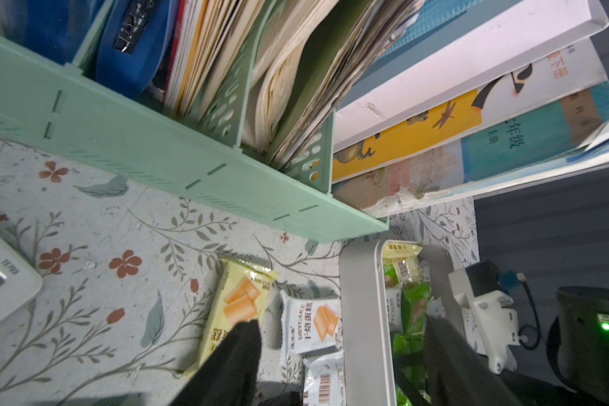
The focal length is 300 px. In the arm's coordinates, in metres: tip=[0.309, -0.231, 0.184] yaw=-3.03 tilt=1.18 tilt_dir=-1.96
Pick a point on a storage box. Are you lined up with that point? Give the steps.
Storage box: pixel (367, 313)
Spot straight below the gripper: (140, 332)
Gap right in the picture ≈ 0.192 m
Gap up in the picture ≈ 0.015 m
Picture right, in the arm's axes = (cos(yaw), sin(yaw)) = (cos(-3.03), sin(-3.03)) = (-0.994, -0.111)
Picture up, in the arm's axes = (-sin(yaw), cos(yaw)) = (0.111, -0.994)
Move = gap right × picture right + gap up × picture up = 0.192 × (-0.994, -0.111) + 0.015 × (0.111, -0.994) = (-0.189, -0.036) m
Goal = tip + move = (0.309, -0.231) + (-0.189, -0.036) = (0.120, -0.267) m
Length of the move = √((-0.189)² + (-0.036)²) = 0.192 m
Lined up (within 0.02 m)? 0.192 ≥ 0.02, so no
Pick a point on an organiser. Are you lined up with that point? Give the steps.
Organiser: pixel (143, 139)
Spot straight below the gripper: (140, 332)
Gap right in the picture ≈ -0.045 m
Gap up in the picture ≈ 0.090 m
Picture right, in the arm's axes = (cos(yaw), sin(yaw)) = (cos(-3.03), sin(-3.03)) = (-0.994, -0.111)
Picture up, in the arm's axes = (-sin(yaw), cos(yaw)) = (0.111, -0.994)
Move = gap right × picture right + gap up × picture up = -0.045 × (-0.994, -0.111) + 0.090 × (0.111, -0.994) = (0.055, -0.084) m
Goal = tip + move = (0.309, -0.231) + (0.055, -0.084) = (0.364, -0.315) m
Length of the move = √(0.055² + (-0.084)²) = 0.100 m
Lined up (within 0.02 m)? 0.100 ≥ 0.02, so no
